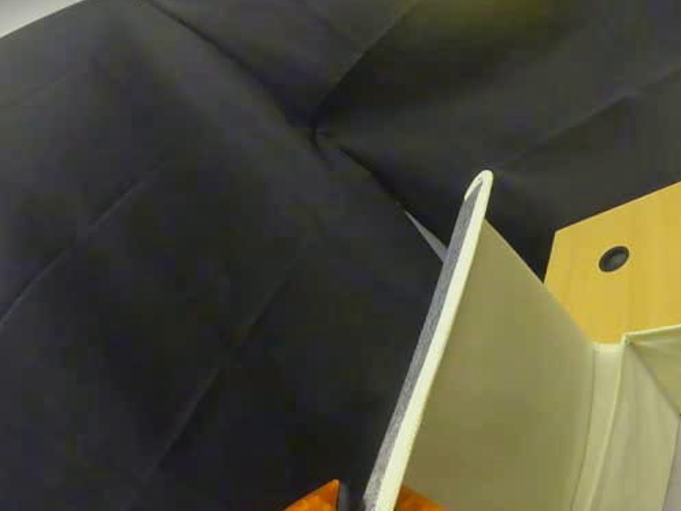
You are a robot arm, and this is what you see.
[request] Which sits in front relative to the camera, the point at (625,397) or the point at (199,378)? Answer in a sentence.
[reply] Between the point at (199,378) and the point at (625,397), the nearer to the camera turns out to be the point at (625,397).
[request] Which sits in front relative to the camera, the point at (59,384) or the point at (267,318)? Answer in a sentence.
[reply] Between the point at (267,318) and the point at (59,384), the nearer to the camera turns out to be the point at (59,384).
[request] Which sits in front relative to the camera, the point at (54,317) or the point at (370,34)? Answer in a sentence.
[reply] Between the point at (370,34) and the point at (54,317), the nearer to the camera turns out to be the point at (54,317).
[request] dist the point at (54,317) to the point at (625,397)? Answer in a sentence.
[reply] Measured point to point, the point at (54,317) and the point at (625,397) are 67.8 centimeters apart.
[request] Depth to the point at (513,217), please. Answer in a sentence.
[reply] From the lens, the point at (513,217) is about 91.6 centimeters away.
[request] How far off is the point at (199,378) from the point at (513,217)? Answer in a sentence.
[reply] From the point at (513,217) to the point at (199,378) it is 72.0 centimeters.
